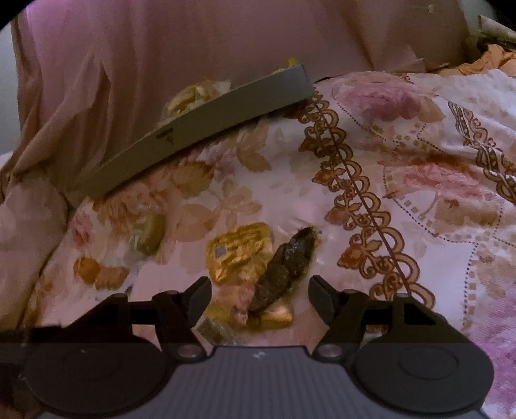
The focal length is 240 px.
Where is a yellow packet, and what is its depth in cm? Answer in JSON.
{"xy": [232, 249], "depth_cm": 19.5}
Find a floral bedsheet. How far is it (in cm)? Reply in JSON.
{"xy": [400, 168], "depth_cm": 19.4}
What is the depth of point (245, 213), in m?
0.242
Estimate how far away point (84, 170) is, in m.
0.431
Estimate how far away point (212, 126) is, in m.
0.239
